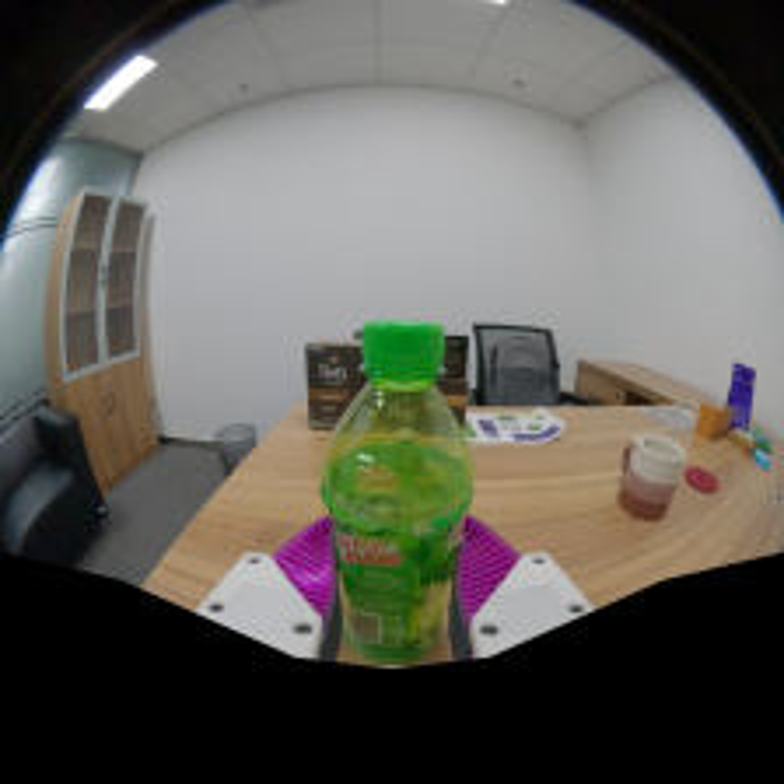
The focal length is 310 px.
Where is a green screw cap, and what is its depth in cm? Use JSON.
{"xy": [404, 351], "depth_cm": 8.9}
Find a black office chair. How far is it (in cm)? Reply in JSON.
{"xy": [516, 362], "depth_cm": 122.7}
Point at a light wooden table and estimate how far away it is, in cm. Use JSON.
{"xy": [596, 526], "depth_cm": 24.9}
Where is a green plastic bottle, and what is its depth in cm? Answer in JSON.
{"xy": [397, 491], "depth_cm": 8.6}
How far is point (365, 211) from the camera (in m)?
1.527
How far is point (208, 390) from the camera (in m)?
1.831
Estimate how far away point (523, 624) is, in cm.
5.7
